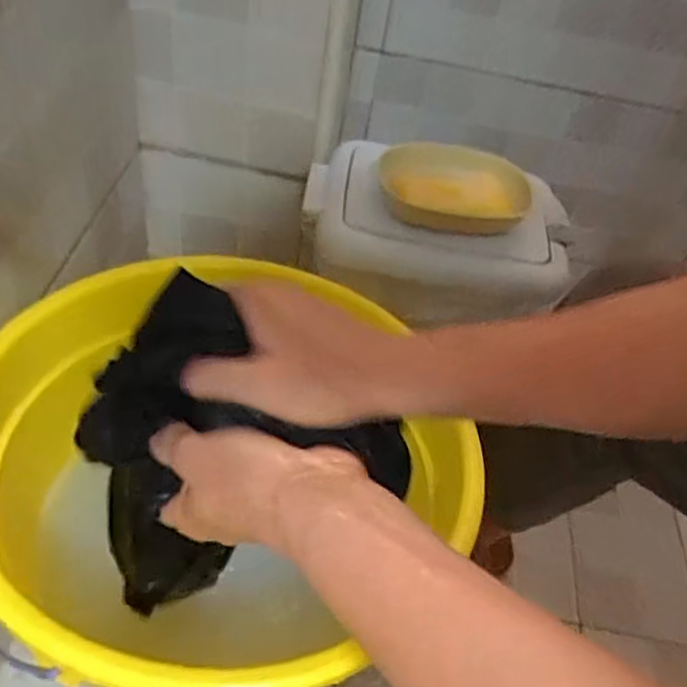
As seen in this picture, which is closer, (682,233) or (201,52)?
(201,52)

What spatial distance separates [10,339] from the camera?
492 mm

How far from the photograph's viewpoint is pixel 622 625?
2.597 feet

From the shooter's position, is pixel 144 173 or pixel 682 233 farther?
pixel 682 233

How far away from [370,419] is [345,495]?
0.04 meters

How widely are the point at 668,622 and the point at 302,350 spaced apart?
2.264ft

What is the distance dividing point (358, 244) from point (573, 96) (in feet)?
1.88

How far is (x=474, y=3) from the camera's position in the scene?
0.97m

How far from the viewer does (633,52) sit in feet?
3.20

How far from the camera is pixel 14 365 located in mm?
500

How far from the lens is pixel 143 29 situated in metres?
0.66

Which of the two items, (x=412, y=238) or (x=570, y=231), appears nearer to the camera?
(x=412, y=238)

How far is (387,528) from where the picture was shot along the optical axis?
0.940 ft

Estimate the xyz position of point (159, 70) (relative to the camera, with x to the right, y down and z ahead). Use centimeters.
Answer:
(-18.6, -27.5, 70.5)

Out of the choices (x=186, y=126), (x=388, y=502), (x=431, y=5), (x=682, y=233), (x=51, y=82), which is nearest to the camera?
(x=388, y=502)

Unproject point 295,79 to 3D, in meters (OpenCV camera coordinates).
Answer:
(-0.050, -0.271, 0.719)

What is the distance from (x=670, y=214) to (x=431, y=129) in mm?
406

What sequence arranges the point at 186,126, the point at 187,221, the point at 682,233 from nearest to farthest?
1. the point at 186,126
2. the point at 187,221
3. the point at 682,233

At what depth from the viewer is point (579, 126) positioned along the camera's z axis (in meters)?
1.05

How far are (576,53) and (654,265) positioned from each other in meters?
0.37

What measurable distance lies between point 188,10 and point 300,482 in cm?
53.7

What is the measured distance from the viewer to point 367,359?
0.33 m

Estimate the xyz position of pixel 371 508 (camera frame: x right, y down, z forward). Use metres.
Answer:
(0.012, 0.071, 0.294)
